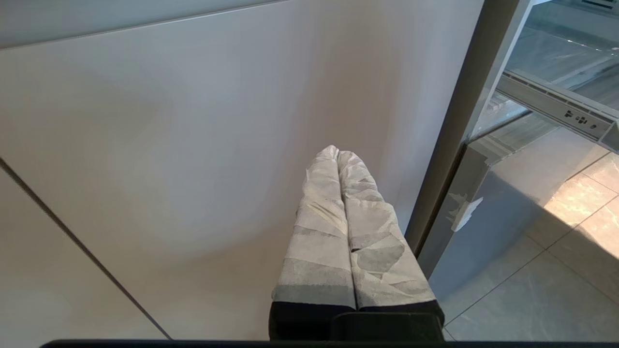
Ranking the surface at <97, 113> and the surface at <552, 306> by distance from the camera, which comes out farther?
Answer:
surface at <552, 306>
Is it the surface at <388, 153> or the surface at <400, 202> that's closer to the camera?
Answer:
surface at <388, 153>
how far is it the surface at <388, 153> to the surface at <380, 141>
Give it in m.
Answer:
0.043
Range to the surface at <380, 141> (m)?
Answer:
0.478
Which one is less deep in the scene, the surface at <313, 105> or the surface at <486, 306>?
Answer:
surface at <313, 105>
